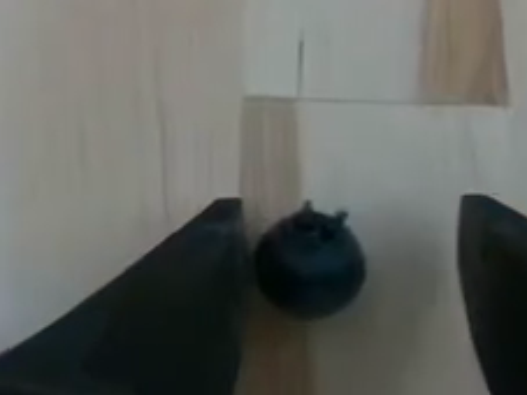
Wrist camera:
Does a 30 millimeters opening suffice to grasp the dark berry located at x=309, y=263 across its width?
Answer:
Yes
